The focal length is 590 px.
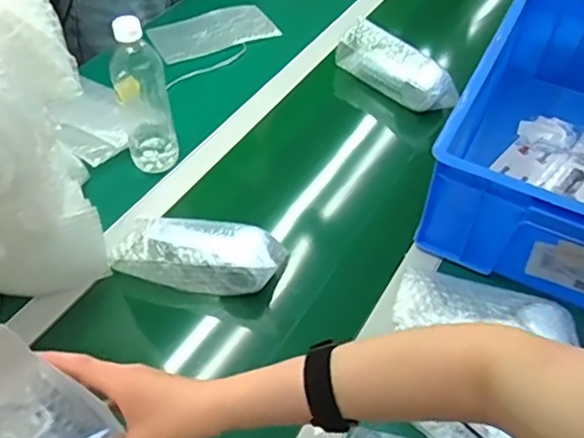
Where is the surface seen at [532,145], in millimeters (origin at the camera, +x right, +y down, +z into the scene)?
(361, -111, 868)

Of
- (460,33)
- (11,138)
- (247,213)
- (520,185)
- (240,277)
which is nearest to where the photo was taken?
(11,138)

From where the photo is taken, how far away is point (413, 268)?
0.693 meters

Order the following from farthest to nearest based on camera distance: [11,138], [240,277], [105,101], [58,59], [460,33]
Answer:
[460,33] → [105,101] → [240,277] → [58,59] → [11,138]

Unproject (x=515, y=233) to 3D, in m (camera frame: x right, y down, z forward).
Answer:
(0.261, 0.017, 0.680)

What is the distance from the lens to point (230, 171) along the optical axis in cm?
146.3

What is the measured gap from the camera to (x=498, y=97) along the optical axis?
0.871 metres

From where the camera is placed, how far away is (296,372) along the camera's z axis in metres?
0.443

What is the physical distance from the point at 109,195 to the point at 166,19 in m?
0.557

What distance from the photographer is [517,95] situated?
2.979 feet

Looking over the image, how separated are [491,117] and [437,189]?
252mm

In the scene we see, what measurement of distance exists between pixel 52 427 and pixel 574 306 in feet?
1.879

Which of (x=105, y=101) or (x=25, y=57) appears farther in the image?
(x=105, y=101)

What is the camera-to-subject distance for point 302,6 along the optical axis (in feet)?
3.892

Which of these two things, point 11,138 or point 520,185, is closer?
point 11,138

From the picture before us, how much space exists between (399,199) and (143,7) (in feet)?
1.978

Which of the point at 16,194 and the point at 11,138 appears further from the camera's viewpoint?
the point at 16,194

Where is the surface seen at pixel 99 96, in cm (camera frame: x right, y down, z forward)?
(-30.5, -19.5, 94.0)

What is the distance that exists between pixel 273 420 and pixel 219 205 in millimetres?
1097

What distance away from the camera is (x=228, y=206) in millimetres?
1509

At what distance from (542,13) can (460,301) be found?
19.93 inches

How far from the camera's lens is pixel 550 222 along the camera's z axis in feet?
1.990

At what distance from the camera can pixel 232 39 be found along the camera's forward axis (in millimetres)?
1049
